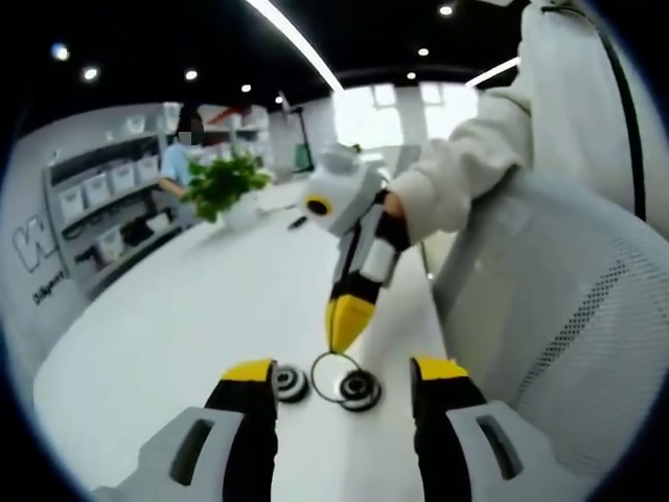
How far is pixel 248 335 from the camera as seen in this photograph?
0.285 meters

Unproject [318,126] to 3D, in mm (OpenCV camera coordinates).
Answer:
(-493, -3015, 4462)

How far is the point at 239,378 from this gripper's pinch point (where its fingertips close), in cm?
5.9

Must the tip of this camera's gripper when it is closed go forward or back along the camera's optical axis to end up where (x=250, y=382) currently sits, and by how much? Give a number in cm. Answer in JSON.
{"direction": "back", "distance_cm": 3.5}

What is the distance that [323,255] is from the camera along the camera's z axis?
0.467 metres

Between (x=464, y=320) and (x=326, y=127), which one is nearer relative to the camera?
(x=464, y=320)

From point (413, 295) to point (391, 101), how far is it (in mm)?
5172

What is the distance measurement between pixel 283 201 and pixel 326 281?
830 mm

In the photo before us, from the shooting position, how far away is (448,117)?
150.86 inches

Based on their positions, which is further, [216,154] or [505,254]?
[216,154]

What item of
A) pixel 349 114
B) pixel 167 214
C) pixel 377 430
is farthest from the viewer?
pixel 349 114

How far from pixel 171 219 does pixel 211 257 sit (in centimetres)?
223.0

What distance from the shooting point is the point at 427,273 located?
353mm

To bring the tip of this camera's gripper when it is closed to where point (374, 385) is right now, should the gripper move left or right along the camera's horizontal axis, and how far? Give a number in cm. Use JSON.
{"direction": "right", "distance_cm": 2.8}

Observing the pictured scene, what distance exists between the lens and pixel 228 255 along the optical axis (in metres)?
0.579

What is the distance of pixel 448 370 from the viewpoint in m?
0.082

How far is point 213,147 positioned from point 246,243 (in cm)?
301.5

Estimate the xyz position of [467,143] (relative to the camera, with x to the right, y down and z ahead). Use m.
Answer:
(0.152, -0.135, 0.207)

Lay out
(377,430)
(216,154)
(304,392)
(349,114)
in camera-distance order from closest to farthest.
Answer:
(377,430) < (304,392) < (216,154) < (349,114)

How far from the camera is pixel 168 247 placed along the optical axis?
85.5 centimetres

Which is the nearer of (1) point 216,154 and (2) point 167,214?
(2) point 167,214

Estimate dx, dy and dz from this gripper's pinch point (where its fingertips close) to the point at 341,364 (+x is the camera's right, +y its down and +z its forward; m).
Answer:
(-0.002, 0.059, 0.109)

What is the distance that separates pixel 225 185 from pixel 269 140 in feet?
13.520

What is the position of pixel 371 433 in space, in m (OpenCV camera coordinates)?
(0.028, 0.153, 0.148)

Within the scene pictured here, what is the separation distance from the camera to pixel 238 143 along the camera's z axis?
10.361 feet

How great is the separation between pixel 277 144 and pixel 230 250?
473.8cm

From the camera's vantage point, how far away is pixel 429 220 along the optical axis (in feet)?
0.760
